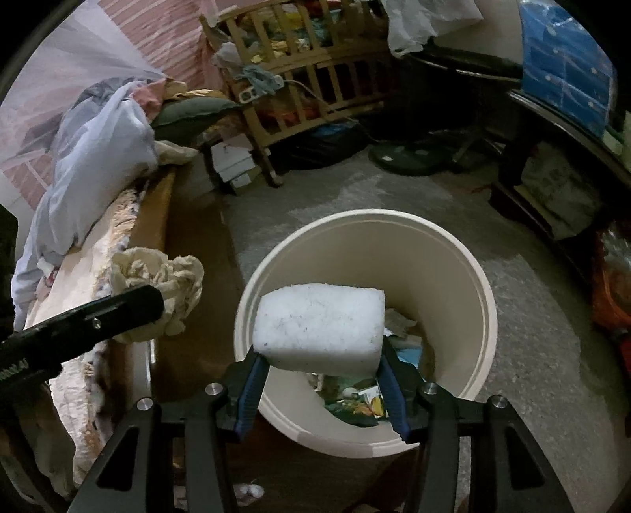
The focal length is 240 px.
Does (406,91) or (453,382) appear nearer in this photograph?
(453,382)

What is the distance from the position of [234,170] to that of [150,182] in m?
0.65

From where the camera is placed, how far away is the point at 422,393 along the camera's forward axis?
2.78 inches

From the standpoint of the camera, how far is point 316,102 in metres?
0.80

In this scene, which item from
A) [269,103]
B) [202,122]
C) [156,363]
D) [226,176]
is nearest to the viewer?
[156,363]

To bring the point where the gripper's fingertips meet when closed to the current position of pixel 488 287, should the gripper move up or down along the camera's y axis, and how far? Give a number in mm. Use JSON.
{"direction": "up", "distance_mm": 29}

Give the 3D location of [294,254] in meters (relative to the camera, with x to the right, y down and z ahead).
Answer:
(-0.028, -0.030, 0.297)

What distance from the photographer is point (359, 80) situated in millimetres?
748

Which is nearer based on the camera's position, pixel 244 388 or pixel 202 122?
pixel 244 388

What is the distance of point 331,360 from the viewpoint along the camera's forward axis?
0.289 ft

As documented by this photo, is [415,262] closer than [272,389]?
No

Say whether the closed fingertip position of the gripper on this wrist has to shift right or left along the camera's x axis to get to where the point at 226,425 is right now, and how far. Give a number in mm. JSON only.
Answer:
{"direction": "left", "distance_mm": 30}

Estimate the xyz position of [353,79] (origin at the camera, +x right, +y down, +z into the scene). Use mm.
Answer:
(146, -821, 740)

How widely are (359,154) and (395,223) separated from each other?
2.977ft

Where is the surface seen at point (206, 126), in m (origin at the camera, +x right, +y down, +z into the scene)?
(-0.236, -0.326, 0.405)

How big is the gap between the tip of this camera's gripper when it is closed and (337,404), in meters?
0.24

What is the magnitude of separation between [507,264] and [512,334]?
21.7 cm

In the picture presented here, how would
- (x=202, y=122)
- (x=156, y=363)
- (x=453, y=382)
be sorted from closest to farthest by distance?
(x=156, y=363) → (x=453, y=382) → (x=202, y=122)

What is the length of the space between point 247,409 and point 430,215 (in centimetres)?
80.2

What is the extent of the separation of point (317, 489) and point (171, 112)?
79.4 cm

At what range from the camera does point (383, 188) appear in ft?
2.78

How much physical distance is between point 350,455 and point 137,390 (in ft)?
0.57

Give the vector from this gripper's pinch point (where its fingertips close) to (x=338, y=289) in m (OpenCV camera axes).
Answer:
(0.007, -0.033, -0.034)

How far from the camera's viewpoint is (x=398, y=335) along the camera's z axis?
38.5cm

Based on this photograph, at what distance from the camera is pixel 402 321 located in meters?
0.40

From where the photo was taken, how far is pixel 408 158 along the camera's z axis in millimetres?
856

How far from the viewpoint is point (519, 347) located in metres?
0.43
